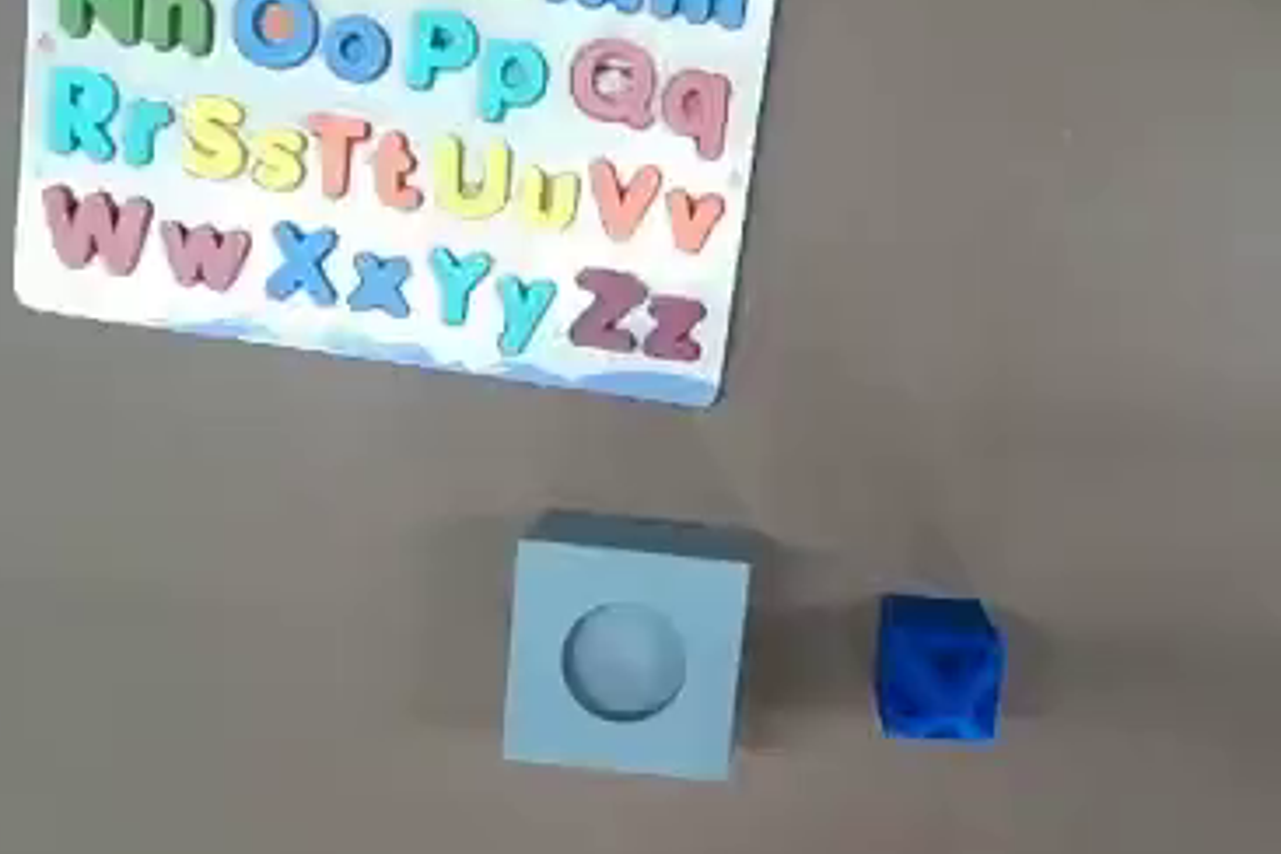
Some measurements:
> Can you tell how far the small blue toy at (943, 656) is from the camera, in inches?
21.4 in
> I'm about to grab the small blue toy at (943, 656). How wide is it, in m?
0.051 m
